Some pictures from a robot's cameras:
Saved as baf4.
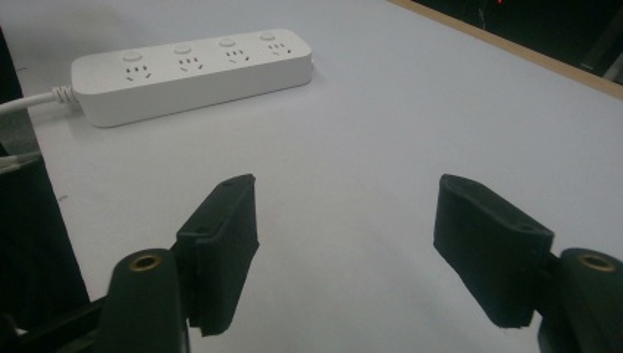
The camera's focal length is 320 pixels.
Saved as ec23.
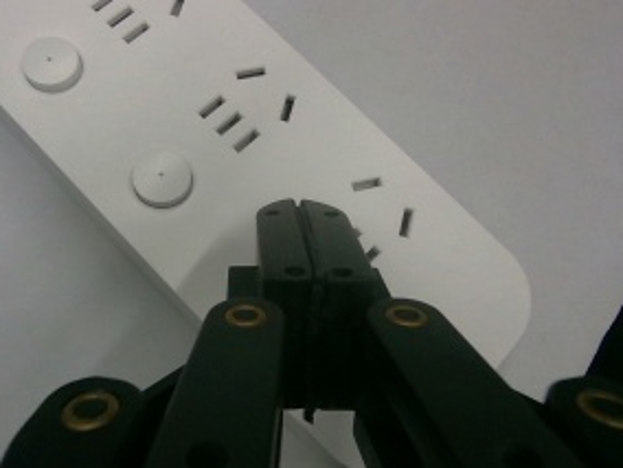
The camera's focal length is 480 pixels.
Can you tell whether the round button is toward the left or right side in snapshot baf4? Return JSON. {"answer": "left"}
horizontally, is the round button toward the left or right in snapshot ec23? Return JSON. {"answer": "left"}
